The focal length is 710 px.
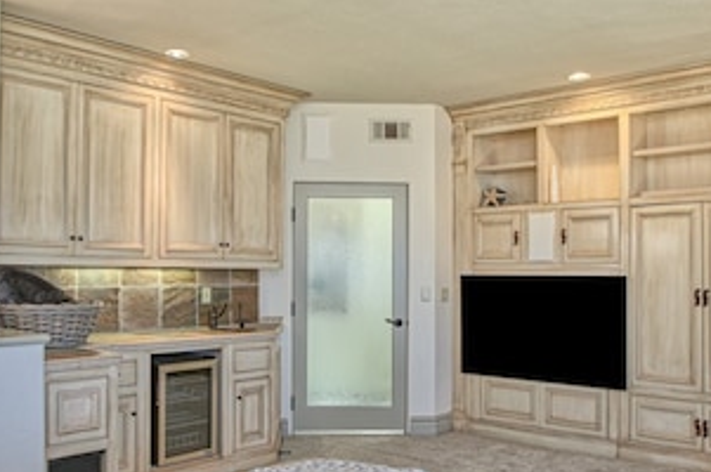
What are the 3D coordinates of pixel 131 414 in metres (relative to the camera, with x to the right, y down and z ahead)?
(-1.21, 0.97, 3.83)

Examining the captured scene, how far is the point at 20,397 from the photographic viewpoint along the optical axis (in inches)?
110

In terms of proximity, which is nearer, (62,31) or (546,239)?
(62,31)

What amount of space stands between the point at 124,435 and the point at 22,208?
1313 millimetres

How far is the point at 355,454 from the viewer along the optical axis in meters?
4.74

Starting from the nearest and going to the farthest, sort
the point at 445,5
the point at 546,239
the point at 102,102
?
the point at 445,5 < the point at 102,102 < the point at 546,239

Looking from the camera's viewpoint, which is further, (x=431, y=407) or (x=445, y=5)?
(x=431, y=407)

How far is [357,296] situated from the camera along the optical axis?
5.47 m

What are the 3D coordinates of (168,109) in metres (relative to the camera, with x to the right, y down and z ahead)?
(-1.16, -0.79, 4.47)

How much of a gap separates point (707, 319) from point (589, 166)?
4.71 ft

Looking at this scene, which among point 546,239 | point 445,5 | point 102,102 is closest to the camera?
point 445,5

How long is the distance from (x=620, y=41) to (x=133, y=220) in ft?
9.88

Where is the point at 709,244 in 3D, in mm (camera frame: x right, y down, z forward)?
(2245, 55, 4457)

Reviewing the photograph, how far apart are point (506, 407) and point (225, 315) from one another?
2.20 meters

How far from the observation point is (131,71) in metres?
4.27

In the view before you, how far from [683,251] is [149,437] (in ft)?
11.4

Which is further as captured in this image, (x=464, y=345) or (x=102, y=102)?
(x=464, y=345)

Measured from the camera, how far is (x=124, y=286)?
15.1ft

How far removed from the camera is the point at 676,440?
4.51m

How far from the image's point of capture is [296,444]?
5014 millimetres

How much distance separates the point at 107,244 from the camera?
4.09 m

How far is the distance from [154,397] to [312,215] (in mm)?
2009

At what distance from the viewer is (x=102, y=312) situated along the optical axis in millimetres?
4478
